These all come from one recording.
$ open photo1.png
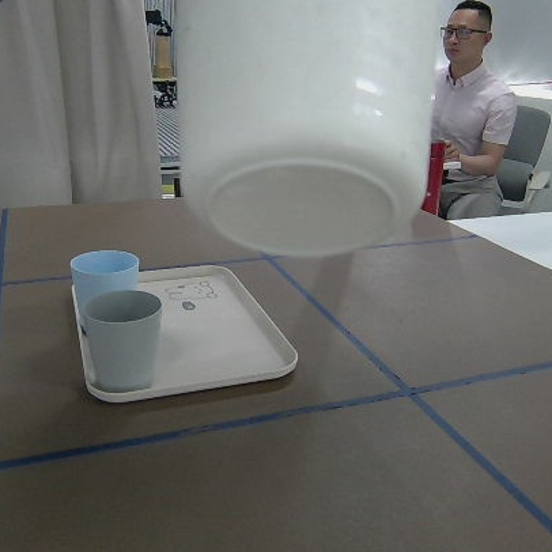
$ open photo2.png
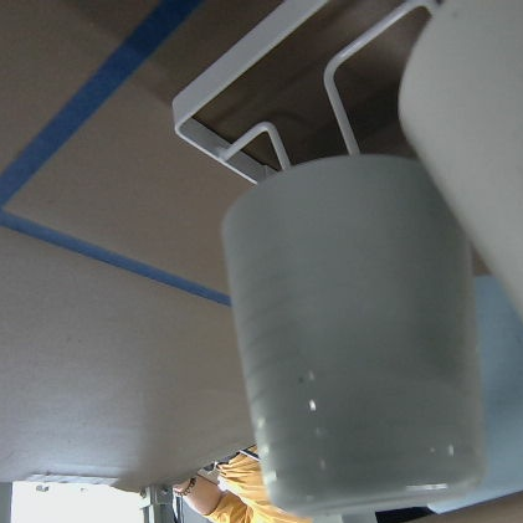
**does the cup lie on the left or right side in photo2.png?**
right

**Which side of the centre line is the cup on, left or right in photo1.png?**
left

